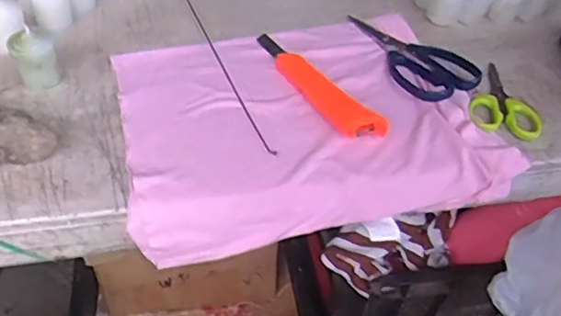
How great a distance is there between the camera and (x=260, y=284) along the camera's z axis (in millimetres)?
909

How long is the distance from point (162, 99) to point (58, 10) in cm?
16.5

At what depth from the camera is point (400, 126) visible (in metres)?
0.50

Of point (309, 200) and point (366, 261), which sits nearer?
point (309, 200)

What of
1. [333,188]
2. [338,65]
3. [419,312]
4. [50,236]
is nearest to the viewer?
[50,236]

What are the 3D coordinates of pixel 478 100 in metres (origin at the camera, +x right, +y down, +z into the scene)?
(0.192, -0.056, 0.549)

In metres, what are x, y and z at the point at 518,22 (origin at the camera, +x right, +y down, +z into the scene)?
(0.288, -0.165, 0.689)

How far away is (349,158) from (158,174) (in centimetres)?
15.6

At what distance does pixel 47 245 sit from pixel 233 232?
0.455 feet

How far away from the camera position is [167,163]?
457mm

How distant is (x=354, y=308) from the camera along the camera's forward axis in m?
0.88

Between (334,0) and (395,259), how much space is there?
13.67 inches

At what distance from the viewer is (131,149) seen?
467 mm

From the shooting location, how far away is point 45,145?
0.43 meters

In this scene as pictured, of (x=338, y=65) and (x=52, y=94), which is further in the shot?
(x=338, y=65)

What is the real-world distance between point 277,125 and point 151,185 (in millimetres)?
122

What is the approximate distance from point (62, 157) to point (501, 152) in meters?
0.37

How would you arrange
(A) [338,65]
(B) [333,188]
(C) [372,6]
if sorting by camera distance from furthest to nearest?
1. (C) [372,6]
2. (A) [338,65]
3. (B) [333,188]

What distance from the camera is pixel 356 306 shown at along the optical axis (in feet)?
2.87

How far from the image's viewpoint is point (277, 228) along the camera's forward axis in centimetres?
45.4

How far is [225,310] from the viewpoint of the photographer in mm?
943

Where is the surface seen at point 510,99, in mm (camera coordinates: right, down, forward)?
(225, -57, 554)

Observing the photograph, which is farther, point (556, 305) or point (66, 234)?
point (556, 305)
